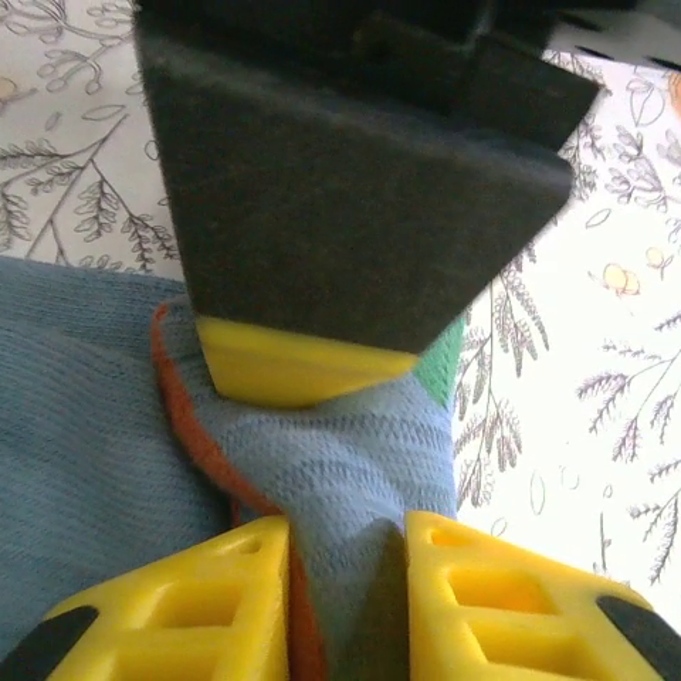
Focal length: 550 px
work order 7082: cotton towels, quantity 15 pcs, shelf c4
how far ahead of the gripper tips is the spot at <33, 467> along its axis
A rough figure will do. -> Approx. 2 cm.
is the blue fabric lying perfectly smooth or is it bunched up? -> it's a bit bunched up and folded near the gripper.
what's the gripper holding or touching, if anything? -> blue knitted fabric with orange trim
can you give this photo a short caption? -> yellow-tipped gripper over blue knit fabric
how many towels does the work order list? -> 15 pcs
How far is the spot at <33, 467> laterally from where the fingertips are? A rough figure will do. -> 6 cm to the left.
